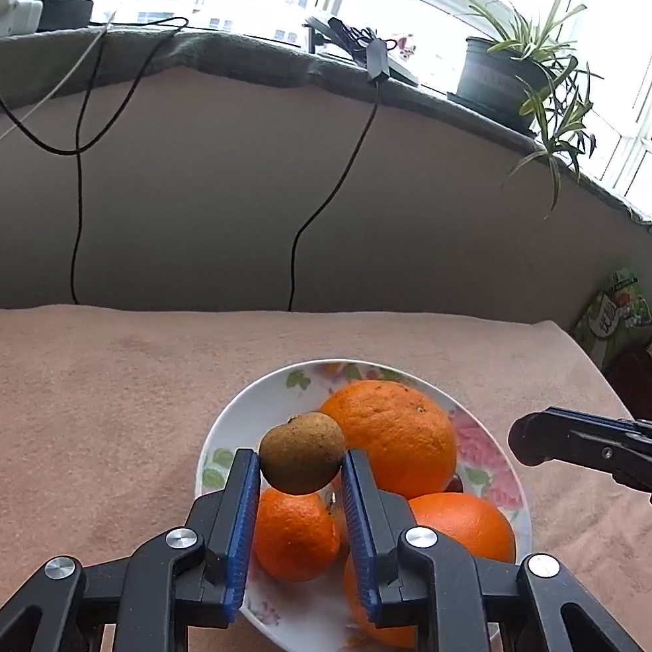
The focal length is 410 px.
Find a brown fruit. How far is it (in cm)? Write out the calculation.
Location: (303, 452)
Edges: (287, 423), (320, 488)
Size in the image = √((320 − 287)² + (488 − 423)²) = 73 px
Real size ≈ 2.2 cm
Depth = focal length × real size / size in the image = 410 × 2.2 / 73 = 12.4 cm
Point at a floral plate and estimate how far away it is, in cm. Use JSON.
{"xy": [307, 619], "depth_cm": 14.1}
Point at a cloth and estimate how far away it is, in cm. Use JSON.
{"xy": [75, 419], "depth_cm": 19.9}
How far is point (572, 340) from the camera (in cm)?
43.6
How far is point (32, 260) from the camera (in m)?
0.343
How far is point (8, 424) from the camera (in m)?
0.181
